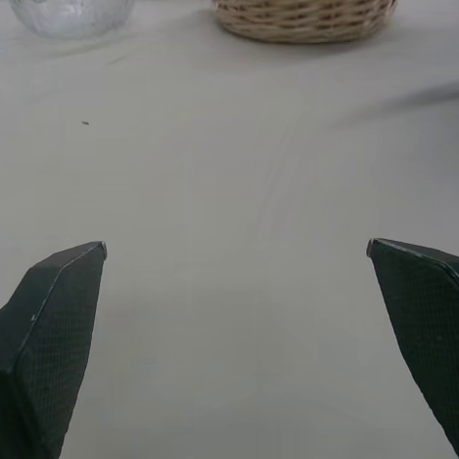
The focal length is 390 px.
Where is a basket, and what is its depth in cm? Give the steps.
Pixel: (282, 16)
Edge pixels: (217, 16), (390, 16)
Apparent size = 390 - 217 = 173 px
Actual size ~ 16.5 cm
Depth = focal length * actual size / apparent size = 390 * 16.5 / 173 = 37.2 cm
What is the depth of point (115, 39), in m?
0.444
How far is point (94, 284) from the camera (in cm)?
9.3
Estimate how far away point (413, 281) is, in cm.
8.3
